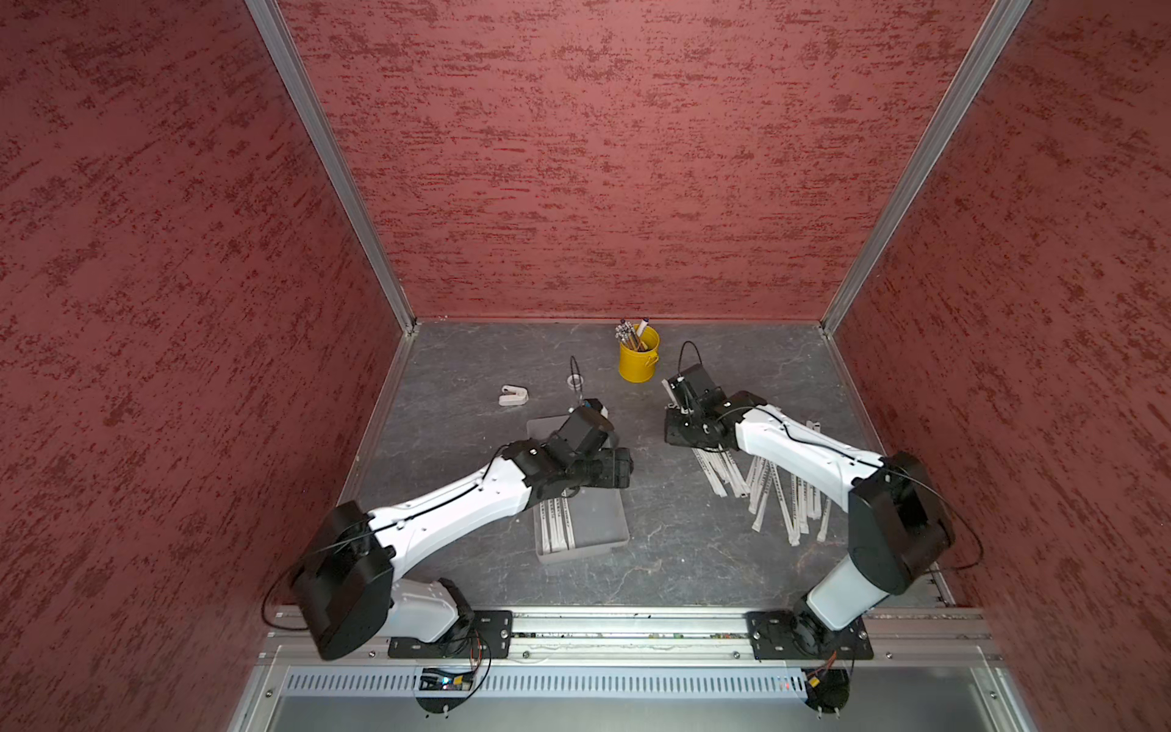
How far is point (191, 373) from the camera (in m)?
0.606
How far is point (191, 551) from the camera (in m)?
0.608
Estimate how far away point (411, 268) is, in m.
1.133
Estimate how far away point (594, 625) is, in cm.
77.5
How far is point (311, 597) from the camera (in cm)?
43.4
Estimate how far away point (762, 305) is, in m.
1.239
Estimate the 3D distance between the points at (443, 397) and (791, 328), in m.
0.939
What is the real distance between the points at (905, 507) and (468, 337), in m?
1.019
